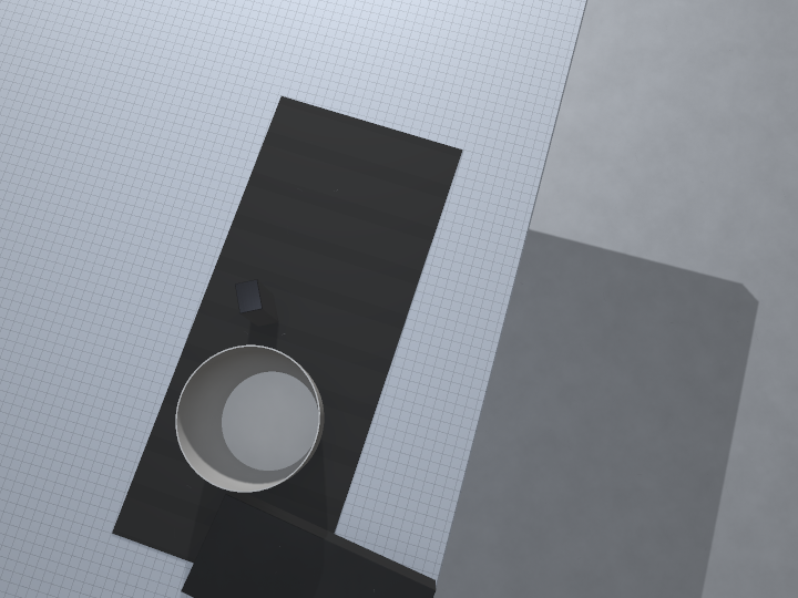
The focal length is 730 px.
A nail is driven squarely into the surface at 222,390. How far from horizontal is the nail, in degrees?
14
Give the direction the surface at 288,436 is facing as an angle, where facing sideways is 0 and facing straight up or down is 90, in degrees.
90
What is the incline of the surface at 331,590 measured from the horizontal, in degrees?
0
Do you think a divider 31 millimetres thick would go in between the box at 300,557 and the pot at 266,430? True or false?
false
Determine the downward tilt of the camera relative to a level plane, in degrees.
79
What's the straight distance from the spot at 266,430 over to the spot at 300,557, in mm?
157
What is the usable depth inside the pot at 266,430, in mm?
113
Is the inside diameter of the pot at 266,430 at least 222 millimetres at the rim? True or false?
false
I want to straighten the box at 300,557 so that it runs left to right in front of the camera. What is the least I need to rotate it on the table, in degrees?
23
